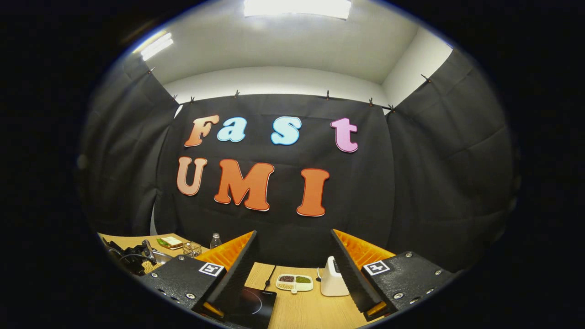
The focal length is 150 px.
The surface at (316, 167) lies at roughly 35 in from the camera.
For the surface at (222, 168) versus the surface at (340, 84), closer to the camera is the surface at (222, 168).
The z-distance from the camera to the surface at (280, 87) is 76 in.
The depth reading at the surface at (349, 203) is 33 in.
